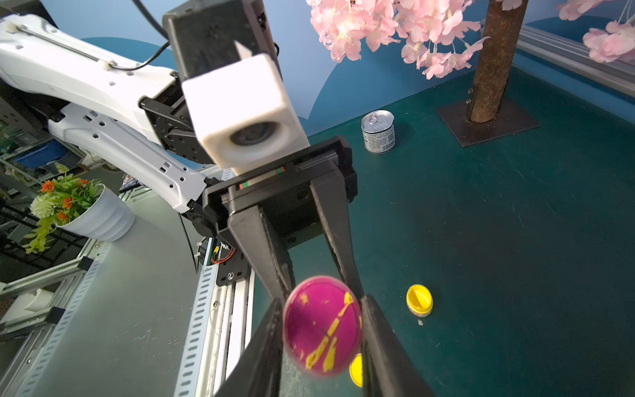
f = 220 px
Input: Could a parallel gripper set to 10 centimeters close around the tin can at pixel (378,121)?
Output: Yes.
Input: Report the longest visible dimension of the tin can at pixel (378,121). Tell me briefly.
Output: Looks like 9.7 centimeters.
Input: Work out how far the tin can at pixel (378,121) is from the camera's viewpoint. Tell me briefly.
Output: It's about 51.5 centimeters away.
